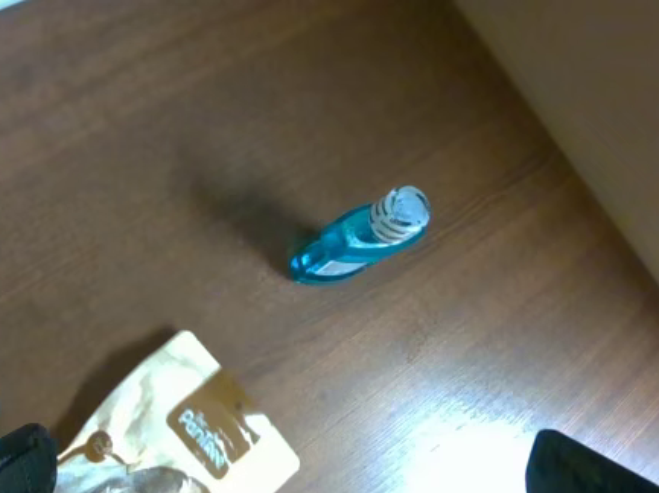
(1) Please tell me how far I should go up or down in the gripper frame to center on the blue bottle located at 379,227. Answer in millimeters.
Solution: 38 mm down
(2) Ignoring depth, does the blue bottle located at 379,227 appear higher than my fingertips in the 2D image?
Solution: yes
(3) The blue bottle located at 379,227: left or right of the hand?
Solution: right
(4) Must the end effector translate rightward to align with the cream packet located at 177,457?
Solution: no
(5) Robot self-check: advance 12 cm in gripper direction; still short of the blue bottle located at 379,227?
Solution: yes
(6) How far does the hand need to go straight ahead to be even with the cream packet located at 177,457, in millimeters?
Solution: roughly 218 mm
